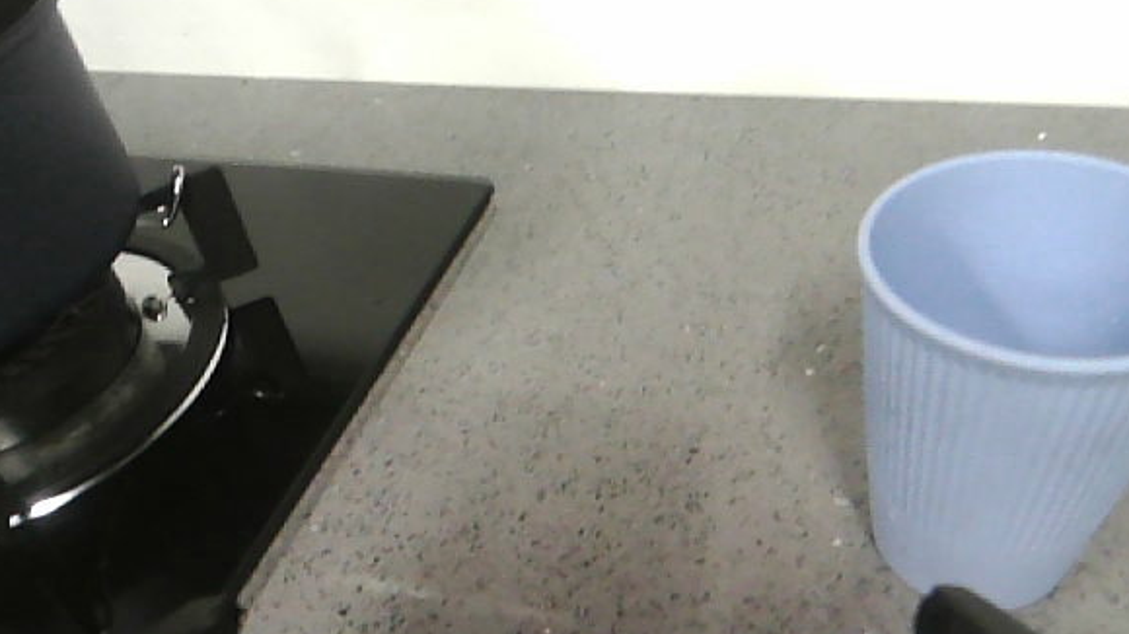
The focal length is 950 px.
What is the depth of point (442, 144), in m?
0.51
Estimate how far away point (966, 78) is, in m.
0.48
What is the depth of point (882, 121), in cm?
47.2
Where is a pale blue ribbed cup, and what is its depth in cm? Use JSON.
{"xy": [1019, 386], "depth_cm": 19.9}
